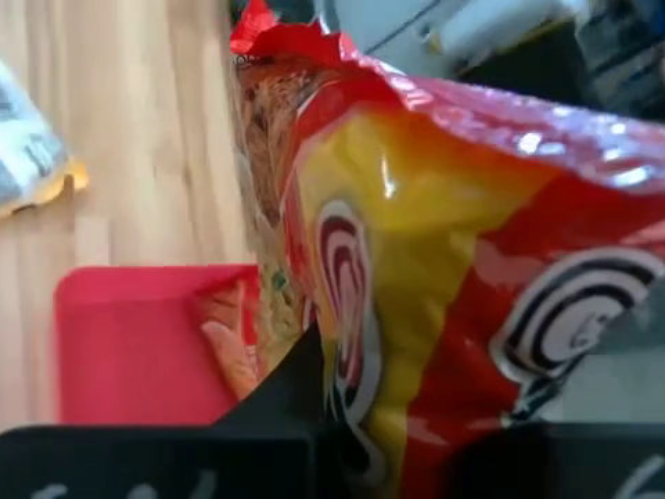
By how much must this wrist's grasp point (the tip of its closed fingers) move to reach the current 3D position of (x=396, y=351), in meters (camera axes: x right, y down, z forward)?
(0.002, -0.006, -0.050)

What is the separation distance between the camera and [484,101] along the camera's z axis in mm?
61

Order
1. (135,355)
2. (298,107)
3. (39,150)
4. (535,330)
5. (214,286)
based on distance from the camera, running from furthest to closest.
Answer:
(214,286) → (135,355) → (39,150) → (298,107) → (535,330)

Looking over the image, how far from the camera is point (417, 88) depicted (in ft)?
0.21

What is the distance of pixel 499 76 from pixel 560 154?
2251 millimetres

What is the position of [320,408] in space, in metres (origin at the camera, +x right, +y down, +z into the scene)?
(-0.002, 0.022, 0.063)

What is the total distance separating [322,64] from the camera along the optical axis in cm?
8.3

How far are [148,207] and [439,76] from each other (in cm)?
213.0

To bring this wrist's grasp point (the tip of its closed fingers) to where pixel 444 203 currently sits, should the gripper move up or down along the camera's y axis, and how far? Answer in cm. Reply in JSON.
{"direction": "up", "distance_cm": 2.4}

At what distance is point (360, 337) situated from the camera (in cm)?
6.2

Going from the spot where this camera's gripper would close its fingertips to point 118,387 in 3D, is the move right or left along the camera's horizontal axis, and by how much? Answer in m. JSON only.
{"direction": "left", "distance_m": 0.154}

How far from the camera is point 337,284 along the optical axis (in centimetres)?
7.0

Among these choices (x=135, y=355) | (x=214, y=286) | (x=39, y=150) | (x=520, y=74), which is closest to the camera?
(x=39, y=150)

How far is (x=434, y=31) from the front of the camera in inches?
90.59

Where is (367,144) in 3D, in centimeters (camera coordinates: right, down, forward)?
(0.5, -1.5, 6.4)

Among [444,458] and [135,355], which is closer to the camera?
[444,458]

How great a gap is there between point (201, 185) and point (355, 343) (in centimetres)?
34.8

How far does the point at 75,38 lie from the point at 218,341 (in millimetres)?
266

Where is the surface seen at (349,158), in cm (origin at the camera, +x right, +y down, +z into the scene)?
(0.2, -1.3, 6.6)

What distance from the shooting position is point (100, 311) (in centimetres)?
30.8

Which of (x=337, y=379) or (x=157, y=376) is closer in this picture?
(x=337, y=379)

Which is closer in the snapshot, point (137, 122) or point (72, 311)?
point (72, 311)

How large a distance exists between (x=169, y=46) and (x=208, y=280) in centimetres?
21.8

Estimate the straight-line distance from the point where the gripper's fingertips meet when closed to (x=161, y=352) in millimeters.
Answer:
260

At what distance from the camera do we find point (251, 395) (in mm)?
65

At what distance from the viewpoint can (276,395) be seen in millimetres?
65

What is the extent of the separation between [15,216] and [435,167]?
1.068ft
